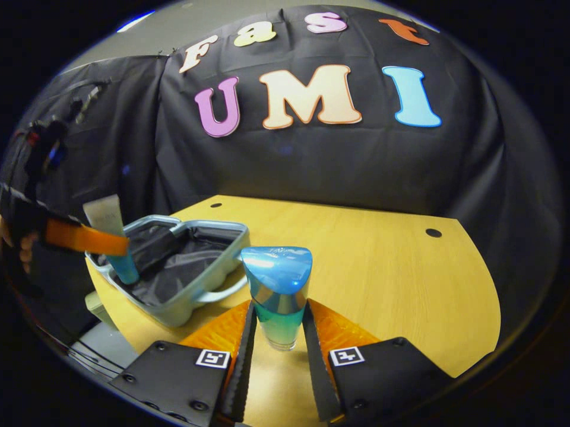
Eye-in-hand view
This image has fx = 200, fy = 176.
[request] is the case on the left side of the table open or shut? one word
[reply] Open
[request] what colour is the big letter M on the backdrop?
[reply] The M is a light peach-orange.
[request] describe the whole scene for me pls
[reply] A gripper with orange and black fingers is at a light wood table, with a shiny blue-topped container between its fingers. To the left is a light blue case with a dark lining, and another gripper with an orange finger is next to a tube there. Behind the table hangs a black cloth with colourful letters on it.
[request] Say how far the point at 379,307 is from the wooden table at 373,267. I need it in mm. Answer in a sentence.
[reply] The distance from the point at 379,307 to the wooden table at 373,267 is 126 mm.
